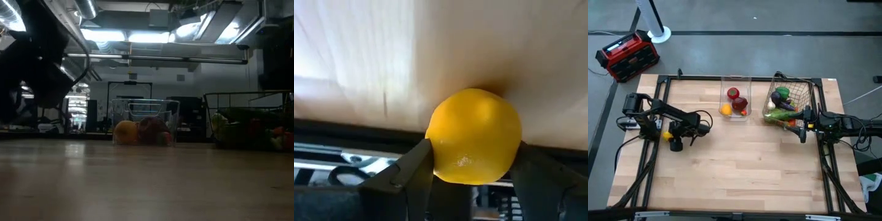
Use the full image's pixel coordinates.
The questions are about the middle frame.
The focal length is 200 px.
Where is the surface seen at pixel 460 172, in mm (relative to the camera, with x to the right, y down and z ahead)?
(9, 28, 91)

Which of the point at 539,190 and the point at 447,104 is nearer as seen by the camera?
the point at 539,190

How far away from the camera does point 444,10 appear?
0.238ft

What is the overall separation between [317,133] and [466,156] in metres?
0.14

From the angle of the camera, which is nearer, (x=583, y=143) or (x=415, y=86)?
(x=415, y=86)

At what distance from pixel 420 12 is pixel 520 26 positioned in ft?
0.12

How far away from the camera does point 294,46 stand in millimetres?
99

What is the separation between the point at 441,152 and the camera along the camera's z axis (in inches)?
3.67

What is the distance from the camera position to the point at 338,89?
0.416 feet

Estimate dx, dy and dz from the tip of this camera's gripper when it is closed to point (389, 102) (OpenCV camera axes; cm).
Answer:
(-5.2, -2.5, 2.4)

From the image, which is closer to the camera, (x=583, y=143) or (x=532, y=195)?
(x=532, y=195)

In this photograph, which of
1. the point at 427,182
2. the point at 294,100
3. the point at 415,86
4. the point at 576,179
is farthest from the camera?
the point at 294,100

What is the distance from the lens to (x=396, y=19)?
0.257 feet

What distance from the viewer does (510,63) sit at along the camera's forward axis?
91 millimetres

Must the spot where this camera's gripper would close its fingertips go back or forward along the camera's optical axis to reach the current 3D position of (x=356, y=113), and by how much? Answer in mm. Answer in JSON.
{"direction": "forward", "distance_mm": 44}

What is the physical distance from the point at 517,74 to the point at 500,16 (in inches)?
1.35

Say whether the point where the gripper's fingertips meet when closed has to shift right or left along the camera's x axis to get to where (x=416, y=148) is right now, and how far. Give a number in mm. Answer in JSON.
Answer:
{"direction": "left", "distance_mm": 29}

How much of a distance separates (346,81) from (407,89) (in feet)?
0.12

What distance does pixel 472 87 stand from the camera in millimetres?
109

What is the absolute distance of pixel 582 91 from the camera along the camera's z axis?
10.1cm

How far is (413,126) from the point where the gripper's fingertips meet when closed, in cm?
6.6

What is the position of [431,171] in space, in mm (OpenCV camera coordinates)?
(-4, 28, 92)

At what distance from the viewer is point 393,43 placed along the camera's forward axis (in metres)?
0.09

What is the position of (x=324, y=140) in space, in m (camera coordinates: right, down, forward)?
(-0.093, 0.024, 0.165)

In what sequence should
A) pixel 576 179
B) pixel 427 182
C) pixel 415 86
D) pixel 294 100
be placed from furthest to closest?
pixel 294 100 > pixel 415 86 > pixel 427 182 > pixel 576 179

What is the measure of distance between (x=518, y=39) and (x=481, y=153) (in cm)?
5.0

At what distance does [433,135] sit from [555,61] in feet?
0.22
